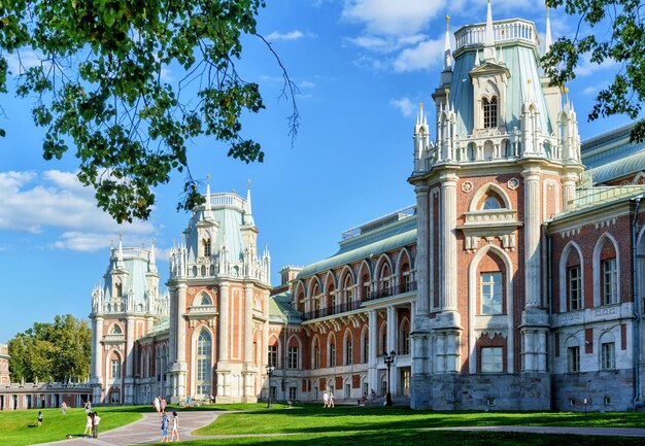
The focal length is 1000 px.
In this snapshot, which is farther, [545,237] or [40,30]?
[545,237]

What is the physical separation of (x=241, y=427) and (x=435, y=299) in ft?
40.2

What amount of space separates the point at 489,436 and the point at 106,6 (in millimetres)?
20462

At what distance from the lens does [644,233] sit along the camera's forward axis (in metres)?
43.3

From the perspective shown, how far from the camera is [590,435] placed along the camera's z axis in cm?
2739

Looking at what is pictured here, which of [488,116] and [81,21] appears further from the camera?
[488,116]

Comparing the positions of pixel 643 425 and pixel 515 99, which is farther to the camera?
pixel 515 99

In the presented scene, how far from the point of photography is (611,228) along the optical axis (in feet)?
148

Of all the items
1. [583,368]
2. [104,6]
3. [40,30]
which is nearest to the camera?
[104,6]

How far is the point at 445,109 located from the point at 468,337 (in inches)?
473

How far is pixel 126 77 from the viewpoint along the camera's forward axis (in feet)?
52.5

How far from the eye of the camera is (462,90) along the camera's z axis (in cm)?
5284

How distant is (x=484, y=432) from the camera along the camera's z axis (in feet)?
104

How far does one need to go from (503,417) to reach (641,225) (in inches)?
433

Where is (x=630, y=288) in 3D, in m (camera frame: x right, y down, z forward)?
(13.45, 2.88, 43.59)

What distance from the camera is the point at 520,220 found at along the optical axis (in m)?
49.7

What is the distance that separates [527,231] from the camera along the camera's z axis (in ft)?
162

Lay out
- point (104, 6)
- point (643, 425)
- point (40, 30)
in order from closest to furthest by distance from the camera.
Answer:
point (104, 6) < point (40, 30) < point (643, 425)

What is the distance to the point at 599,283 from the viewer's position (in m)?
45.7

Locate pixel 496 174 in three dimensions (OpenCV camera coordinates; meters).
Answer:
(8.77, -2.45, 50.38)

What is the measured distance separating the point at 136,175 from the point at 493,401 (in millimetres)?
33388

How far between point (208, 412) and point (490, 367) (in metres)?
23.3

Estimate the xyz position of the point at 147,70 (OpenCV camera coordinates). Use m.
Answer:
(-2.83, -2.47, 16.16)
